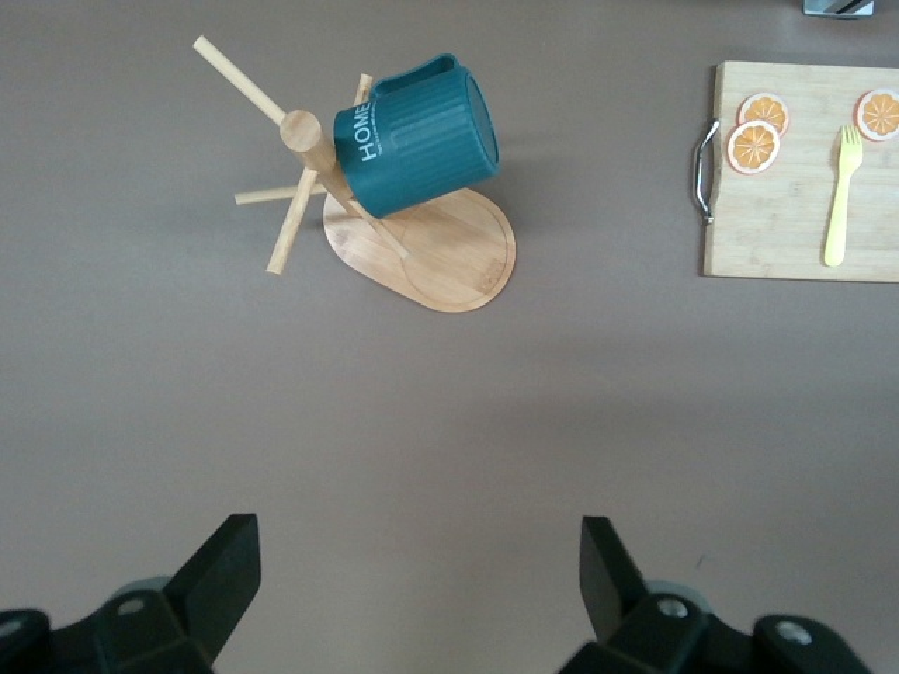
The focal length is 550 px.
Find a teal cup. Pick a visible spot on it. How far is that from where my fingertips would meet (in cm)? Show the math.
Where the fingertips would meet: at (419, 548), depth ≈ 16.4 cm
Teal cup: at (416, 143), depth ≈ 36.0 cm
Ahead = object depth - fingertip depth = 36.0 - 16.4 = 19.6 cm
Right of the fingertips ≈ -1.4 cm
Down from the fingertips ≈ -19.4 cm
Total distance = sqrt(ahead^2 + right^2 + down^2) = sqrt(19.6^2 + (-1.4)^2 + (-19.4)^2) = 27.6 cm
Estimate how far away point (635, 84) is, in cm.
60.9
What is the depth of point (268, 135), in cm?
59.1
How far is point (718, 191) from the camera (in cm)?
61.0
